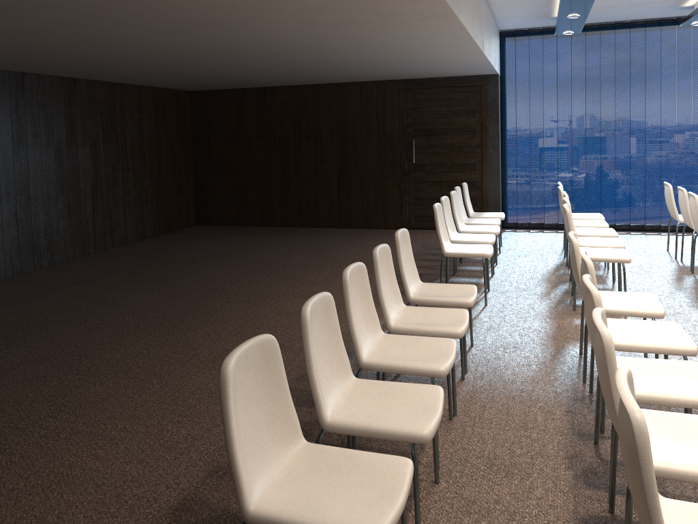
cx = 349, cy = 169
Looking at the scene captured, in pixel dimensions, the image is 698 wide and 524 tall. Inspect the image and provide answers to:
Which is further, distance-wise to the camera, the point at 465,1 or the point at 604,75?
the point at 604,75

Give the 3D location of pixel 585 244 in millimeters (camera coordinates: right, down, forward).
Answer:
(2270, 720, 5741)

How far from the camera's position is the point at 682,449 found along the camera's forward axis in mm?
2088

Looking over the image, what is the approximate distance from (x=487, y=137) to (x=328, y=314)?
7.14 meters

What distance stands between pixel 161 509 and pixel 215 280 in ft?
13.8

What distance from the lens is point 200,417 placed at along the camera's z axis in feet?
11.2

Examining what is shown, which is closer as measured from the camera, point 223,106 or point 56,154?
point 56,154

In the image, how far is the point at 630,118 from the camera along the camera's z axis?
8904 millimetres

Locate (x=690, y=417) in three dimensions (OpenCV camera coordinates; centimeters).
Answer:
(130, 95, 228)

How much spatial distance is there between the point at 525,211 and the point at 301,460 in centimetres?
798

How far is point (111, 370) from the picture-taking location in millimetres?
4137

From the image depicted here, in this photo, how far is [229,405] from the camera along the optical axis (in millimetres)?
1811

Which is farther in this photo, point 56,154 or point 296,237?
point 296,237

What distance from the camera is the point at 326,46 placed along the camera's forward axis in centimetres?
587

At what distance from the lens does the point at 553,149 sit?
30.5 feet

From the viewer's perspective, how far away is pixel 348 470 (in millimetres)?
2006

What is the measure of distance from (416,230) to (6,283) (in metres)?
5.81

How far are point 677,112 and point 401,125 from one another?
4.08 meters

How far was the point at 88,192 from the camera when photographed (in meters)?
8.38

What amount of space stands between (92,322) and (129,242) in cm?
410

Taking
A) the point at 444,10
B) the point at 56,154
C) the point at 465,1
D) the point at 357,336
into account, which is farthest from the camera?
the point at 56,154

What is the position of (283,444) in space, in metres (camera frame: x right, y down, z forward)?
(-0.23, 0.96, 2.09)

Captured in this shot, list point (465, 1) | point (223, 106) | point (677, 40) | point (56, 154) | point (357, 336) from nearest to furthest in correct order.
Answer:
point (357, 336), point (465, 1), point (56, 154), point (677, 40), point (223, 106)
